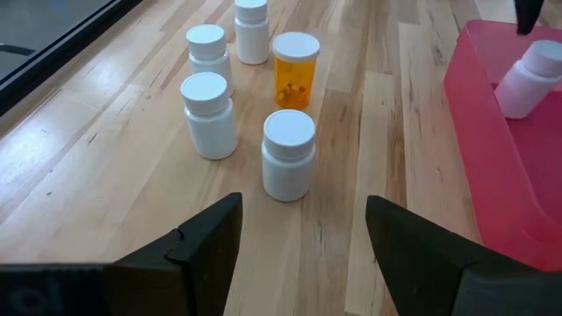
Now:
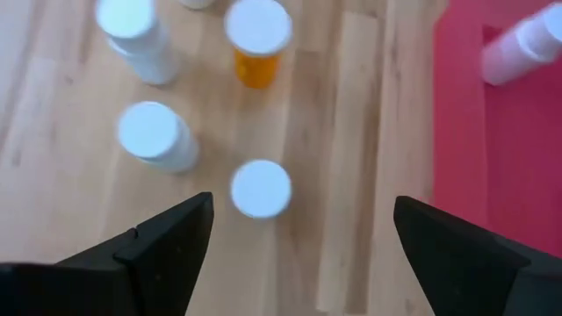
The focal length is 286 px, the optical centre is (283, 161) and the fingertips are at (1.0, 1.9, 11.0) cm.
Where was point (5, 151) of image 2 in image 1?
[85, 134]
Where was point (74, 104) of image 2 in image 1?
[146, 110]
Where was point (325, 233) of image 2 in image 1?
[353, 227]
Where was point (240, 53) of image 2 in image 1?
[280, 62]
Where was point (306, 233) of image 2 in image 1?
[333, 226]
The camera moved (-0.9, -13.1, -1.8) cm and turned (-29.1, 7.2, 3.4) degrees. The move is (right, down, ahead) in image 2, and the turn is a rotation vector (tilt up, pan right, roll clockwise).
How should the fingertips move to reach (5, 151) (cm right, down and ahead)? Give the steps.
Match in image 1: (85, 134)
Lens distortion: small
With the camera's turn undone = (85, 134) rotated by (29.1, -7.2, -3.4) degrees = (-32, -31)
Shift in y = -31 − 151 = -182 px
Pixels from centre = -31 − 161 = -192 px
Depth = (focal length × move down − pixels from centre × move ahead) / shift = (286 × (-13.1) − (-192) × (-1.8)) / (-182) = (-3746.6 − 345.6) / (-182) = -4092.2 / (-182) = 22.5 cm
Right of the camera ≈ -22.2 cm
Down from the camera ≈ -0.8 cm
Offset = (right, down, depth) − fingertips = (-22.2, -0.8, 22.5) − (1.0, 1.9, 11.0) = (-23.2, -2.7, 11.5) cm
Between the fingers? no
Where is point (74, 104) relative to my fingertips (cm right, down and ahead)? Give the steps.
Match in image 1: (146, 110)
Lens distortion: small
With the camera's turn undone = (146, 110) rotated by (29.1, -7.2, -3.4) degrees = (42, -72)
Shift in y = -72 − 104 = -176 px
Pixels from centre = -72 − 161 = -233 px
Depth = (focal length × move down − pixels from centre × move ahead) / shift = (286 × (-13.1) − (-233) × (-1.8)) / (-176) = (-3746.6 − 419.4) / (-176) = -4166 / (-176) = 23.7 cm
Right of the camera ≈ -17.6 cm
Down from the camera ≈ -4.7 cm
Offset = (right, down, depth) − fingertips = (-17.6, -4.7, 23.7) − (1.0, 1.9, 11.0) = (-18.6, -6.6, 12.7) cm
Between the fingers? no
